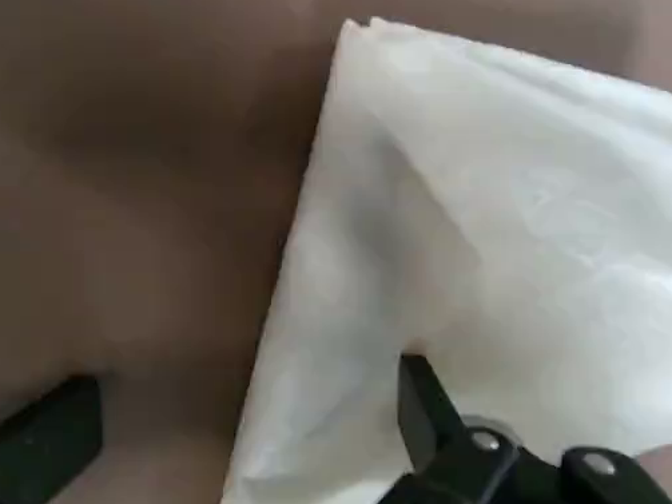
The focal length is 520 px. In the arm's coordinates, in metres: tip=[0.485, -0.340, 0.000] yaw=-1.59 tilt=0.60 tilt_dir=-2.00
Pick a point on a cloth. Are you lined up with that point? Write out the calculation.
Cloth: at (500, 219)
Where the gripper would land if lowered vertically: (251, 362)
Gap right in the image ≈ 0.071 m
Gap up in the image ≈ 0.039 m
Image right, in the arm's axes = (cos(yaw), sin(yaw)) = (cos(-1.59), sin(-1.59)) = (-0.019, -1.000)
Image up, in the arm's axes = (-sin(yaw), cos(yaw)) = (1.000, -0.019)
Move = gap right × image right + gap up × image up = 0.071 × (-0.019, -1.000) + 0.039 × (1.000, -0.019) = (0.038, -0.072) m
Target = tip + move = (0.485, -0.340) + (0.038, -0.072) = (0.523, -0.412) m
Distance to move = √(0.038² + (-0.072)²) = 0.081 m
Lined up (within 0.02 m)? 0.081 ≥ 0.02, so no
